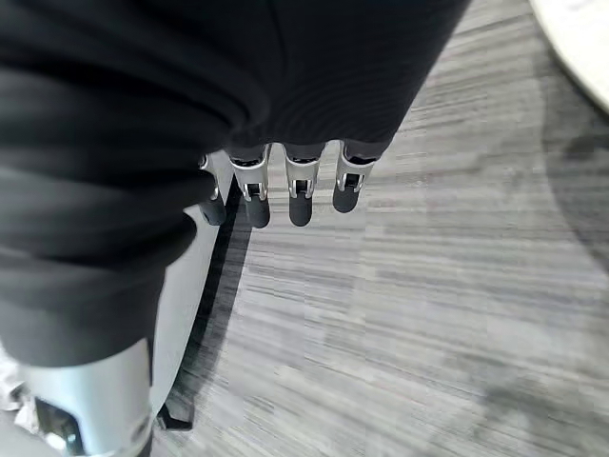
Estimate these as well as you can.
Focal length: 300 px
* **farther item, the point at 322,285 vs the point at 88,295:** point at 322,285
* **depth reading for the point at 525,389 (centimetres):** 47.2
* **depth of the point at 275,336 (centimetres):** 76.5
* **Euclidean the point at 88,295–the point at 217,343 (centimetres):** 83.6
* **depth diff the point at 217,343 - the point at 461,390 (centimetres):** 34.6
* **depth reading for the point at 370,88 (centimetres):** 8.5
